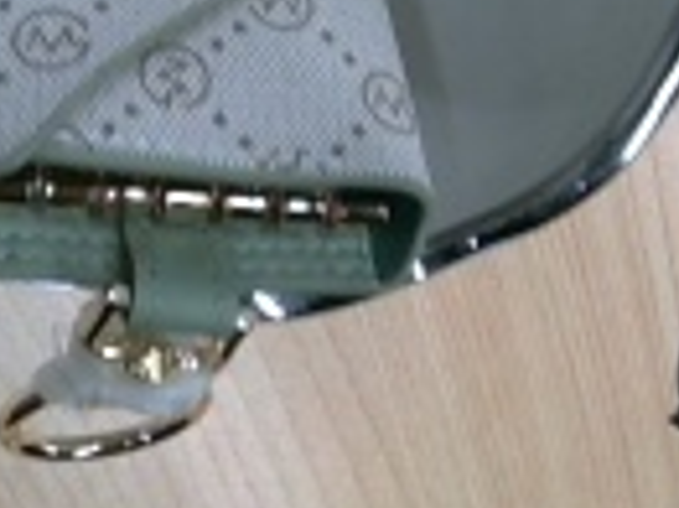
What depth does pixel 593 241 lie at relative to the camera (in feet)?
0.938

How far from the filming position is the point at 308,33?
132mm

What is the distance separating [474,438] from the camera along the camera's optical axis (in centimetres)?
28.3

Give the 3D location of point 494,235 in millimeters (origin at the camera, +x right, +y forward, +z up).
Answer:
(19, 152, 3)

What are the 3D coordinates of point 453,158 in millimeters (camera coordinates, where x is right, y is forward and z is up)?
(14, 154, 13)

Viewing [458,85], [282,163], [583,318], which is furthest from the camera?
[583,318]

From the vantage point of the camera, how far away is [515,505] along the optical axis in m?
0.294

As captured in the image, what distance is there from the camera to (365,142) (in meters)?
0.131

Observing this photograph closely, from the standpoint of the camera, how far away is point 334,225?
0.438 feet

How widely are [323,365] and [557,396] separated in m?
0.065

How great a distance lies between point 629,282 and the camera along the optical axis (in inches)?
11.59

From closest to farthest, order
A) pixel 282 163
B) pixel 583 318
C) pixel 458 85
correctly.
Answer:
pixel 282 163 → pixel 458 85 → pixel 583 318

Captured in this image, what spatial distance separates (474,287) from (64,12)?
169 millimetres

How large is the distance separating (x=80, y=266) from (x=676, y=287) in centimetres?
20.9

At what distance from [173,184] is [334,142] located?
1.9cm

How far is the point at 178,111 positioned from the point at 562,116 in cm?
5.2

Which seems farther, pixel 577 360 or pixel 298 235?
pixel 577 360

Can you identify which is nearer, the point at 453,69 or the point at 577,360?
the point at 453,69

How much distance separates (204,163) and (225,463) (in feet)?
0.465

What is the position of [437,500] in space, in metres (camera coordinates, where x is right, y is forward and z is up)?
(0.021, 0.282, -0.057)

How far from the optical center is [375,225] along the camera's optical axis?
13.6 centimetres

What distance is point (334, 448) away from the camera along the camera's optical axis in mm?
264
